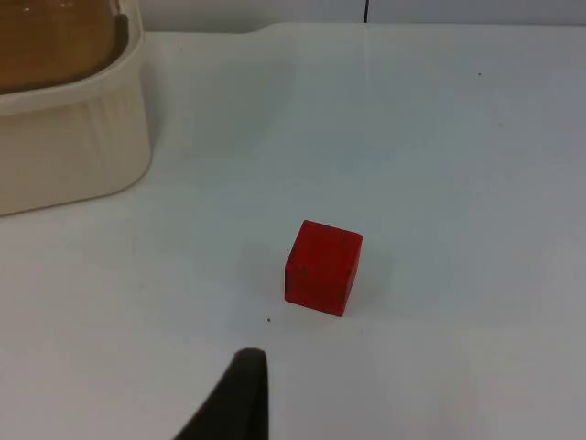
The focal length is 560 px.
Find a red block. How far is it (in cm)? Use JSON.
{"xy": [322, 266], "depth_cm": 41.0}
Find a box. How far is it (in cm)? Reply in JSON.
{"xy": [64, 137], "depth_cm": 45.4}
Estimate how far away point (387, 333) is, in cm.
43.0
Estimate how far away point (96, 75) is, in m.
0.426
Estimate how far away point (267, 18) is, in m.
0.736
